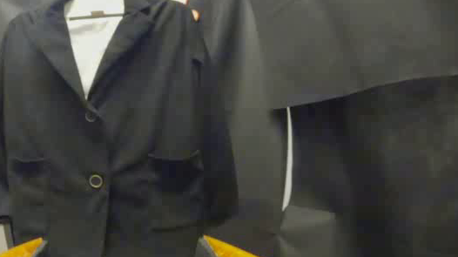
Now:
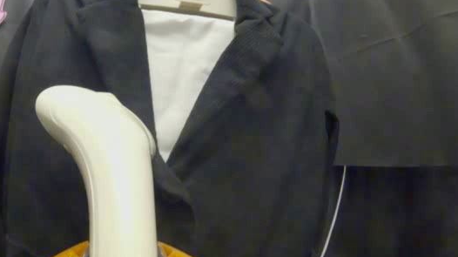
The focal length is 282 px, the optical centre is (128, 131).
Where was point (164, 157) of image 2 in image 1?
[86, 102]
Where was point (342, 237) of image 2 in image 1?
[302, 178]
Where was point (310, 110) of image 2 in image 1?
[177, 60]
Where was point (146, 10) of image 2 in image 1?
[70, 21]
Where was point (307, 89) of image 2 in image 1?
[174, 50]
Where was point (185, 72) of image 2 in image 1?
[92, 53]
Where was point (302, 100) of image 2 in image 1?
[170, 58]
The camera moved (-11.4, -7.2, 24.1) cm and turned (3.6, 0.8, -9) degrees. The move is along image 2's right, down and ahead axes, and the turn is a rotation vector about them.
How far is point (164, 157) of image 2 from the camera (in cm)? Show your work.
In image 1: (86, 102)
Lens distortion: too large to triangulate
Depth by eye: about 28.3 cm
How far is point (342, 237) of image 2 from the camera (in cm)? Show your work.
In image 1: (302, 178)
Lens distortion: too large to triangulate
Depth by eye: about 64.1 cm
